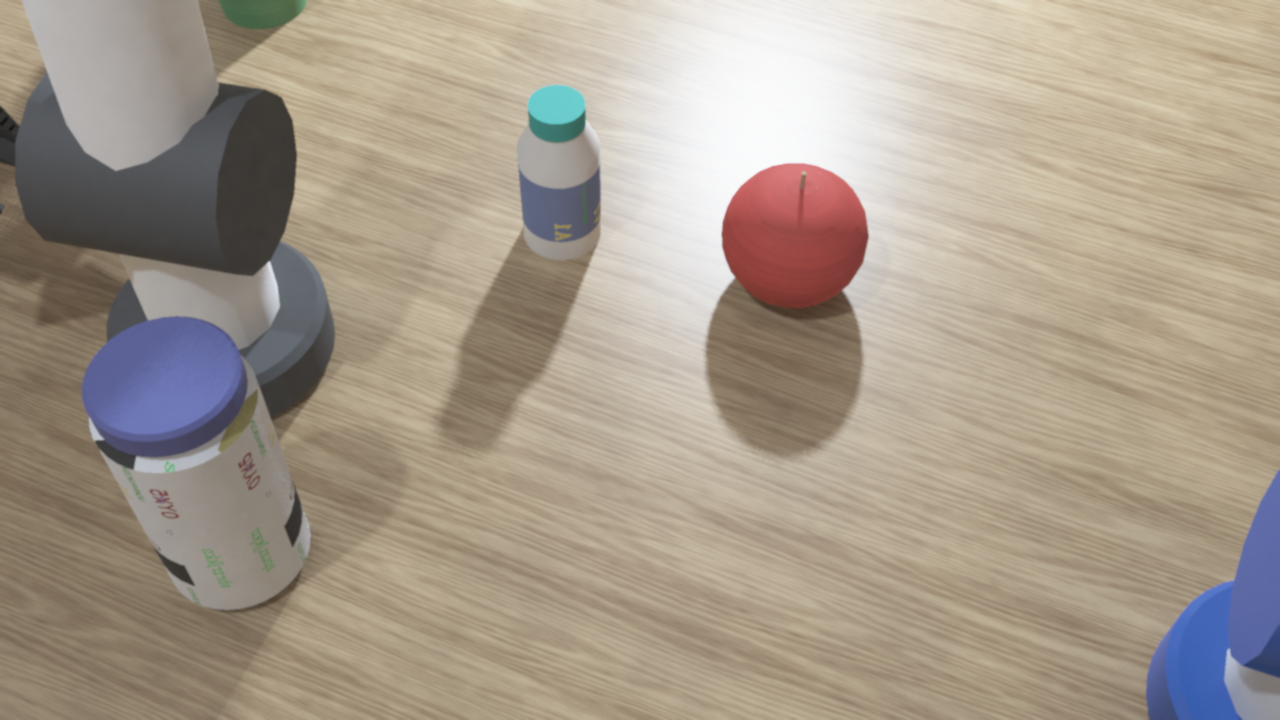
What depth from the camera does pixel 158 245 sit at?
1.910 ft

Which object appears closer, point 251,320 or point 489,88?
point 251,320

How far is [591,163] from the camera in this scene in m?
0.708

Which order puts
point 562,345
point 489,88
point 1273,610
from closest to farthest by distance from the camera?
point 1273,610
point 562,345
point 489,88

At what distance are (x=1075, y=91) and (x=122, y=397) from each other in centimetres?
60.7

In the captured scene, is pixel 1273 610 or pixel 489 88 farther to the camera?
pixel 489 88

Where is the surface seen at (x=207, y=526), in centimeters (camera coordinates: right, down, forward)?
(-18.0, 6.9, 55.7)

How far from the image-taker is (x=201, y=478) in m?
0.531

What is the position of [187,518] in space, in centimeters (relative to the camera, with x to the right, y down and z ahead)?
(-18.6, 6.5, 55.0)

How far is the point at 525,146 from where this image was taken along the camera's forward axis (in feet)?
2.311

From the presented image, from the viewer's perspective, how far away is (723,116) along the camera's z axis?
2.718 feet

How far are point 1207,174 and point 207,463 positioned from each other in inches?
23.67

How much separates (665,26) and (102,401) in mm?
487

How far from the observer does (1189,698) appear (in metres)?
0.565

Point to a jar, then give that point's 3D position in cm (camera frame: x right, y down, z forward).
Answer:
[198, 460], at (-17.3, 3.9, 52.4)

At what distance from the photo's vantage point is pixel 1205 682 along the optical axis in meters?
0.570

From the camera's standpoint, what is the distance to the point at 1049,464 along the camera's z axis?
677 mm

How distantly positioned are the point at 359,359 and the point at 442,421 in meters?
0.062
